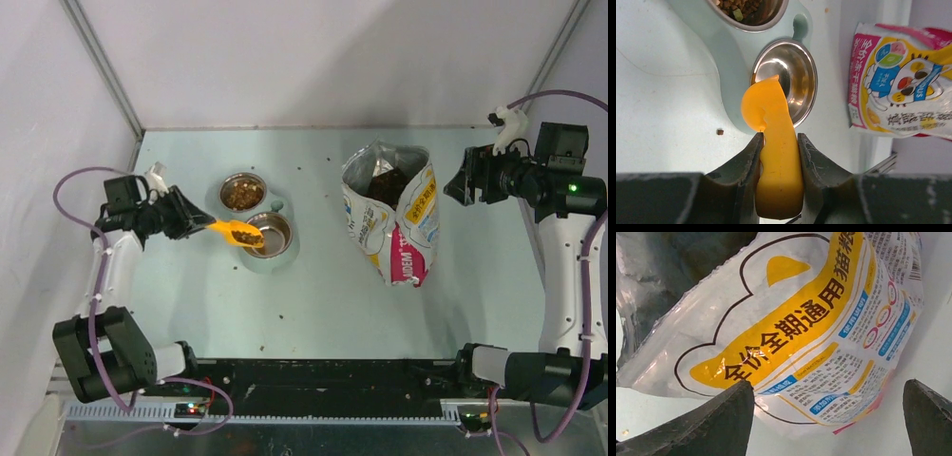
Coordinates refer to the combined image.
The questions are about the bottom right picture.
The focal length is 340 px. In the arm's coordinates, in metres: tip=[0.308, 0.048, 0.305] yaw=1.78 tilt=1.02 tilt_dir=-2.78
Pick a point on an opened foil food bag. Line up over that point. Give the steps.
Opened foil food bag: at (758, 290)
Going straight down, the gripper lands at: (869, 386)
Gap right in the picture ~ -0.041 m
Gap up in the picture ~ 0.051 m
Picture right, in the arm's axes = (cos(yaw), sin(yaw)) = (cos(1.78), sin(1.78)) = (-0.208, 0.978)
Picture up, in the arm's axes = (-sin(yaw), cos(yaw)) = (-0.978, -0.208)
Move = gap right * picture right + gap up * picture up = -0.041 * (-0.208, 0.978) + 0.051 * (-0.978, -0.208) = (-0.041, -0.051) m
Target = tip + move = (0.308, 0.048) + (-0.041, -0.051) = (0.267, -0.003) m
Distance to move = sqrt((-0.041)**2 + (-0.051)**2) = 0.065 m
Already lined up (within 0.02 m)? 0.065 >= 0.02, so no
